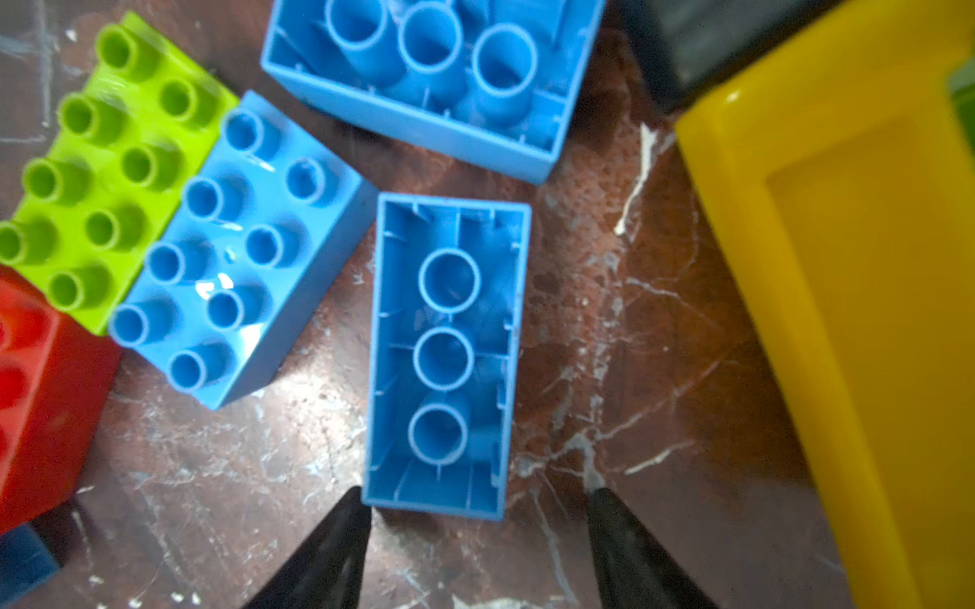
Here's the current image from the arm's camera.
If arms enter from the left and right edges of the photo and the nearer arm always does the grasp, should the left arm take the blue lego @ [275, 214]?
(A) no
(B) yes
(B) yes
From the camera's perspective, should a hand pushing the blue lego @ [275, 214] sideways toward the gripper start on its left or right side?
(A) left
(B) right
(A) left
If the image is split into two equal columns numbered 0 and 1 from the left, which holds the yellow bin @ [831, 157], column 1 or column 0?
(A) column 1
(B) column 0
(A) column 1
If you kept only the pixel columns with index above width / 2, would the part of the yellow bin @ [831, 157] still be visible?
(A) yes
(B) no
(A) yes
